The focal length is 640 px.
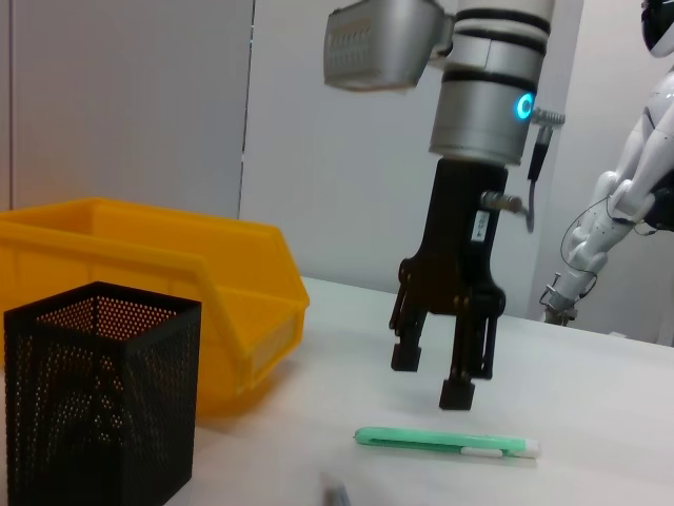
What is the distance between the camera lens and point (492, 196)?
38.9cm

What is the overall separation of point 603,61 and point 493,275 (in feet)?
5.927

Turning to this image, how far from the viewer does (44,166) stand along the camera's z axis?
20.68 inches

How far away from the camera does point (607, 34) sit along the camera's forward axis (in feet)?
7.463

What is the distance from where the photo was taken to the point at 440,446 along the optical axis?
1.443 ft

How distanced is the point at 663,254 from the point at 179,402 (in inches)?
97.24

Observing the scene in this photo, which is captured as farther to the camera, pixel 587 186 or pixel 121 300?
pixel 587 186

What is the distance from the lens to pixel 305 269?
874 millimetres

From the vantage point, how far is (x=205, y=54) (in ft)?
2.396

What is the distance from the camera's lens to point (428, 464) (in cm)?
42.6

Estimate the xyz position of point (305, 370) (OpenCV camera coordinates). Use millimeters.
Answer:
(-21, 100, 558)

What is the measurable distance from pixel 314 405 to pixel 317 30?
50.5 cm

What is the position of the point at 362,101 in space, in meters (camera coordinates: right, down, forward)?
(0.041, -0.195, 0.812)

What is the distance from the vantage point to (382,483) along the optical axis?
0.400 metres

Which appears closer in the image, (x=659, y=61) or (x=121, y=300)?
(x=121, y=300)

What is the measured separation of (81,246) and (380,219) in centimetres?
46.3
